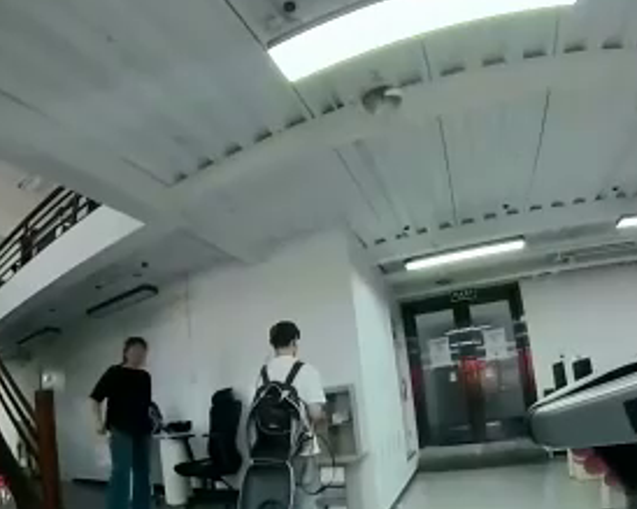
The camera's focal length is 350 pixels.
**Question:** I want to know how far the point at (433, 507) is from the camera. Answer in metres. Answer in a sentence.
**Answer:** From the lens, the point at (433, 507) is about 2.77 m away.

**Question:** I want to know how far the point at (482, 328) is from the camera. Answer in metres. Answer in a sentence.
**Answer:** From the lens, the point at (482, 328) is about 4.97 m away.

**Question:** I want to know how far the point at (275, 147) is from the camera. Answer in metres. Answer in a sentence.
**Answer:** From the lens, the point at (275, 147) is about 2.43 m away.

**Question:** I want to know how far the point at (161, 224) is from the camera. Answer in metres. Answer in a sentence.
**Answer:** From the lens, the point at (161, 224) is about 2.78 m away.

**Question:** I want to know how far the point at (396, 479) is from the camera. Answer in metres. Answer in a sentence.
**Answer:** From the lens, the point at (396, 479) is about 3.17 m away.

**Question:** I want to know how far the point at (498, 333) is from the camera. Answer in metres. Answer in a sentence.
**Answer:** From the lens, the point at (498, 333) is about 4.85 m away.

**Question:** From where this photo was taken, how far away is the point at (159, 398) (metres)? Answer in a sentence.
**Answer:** The z-distance from the camera to the point at (159, 398) is 3.85 m.

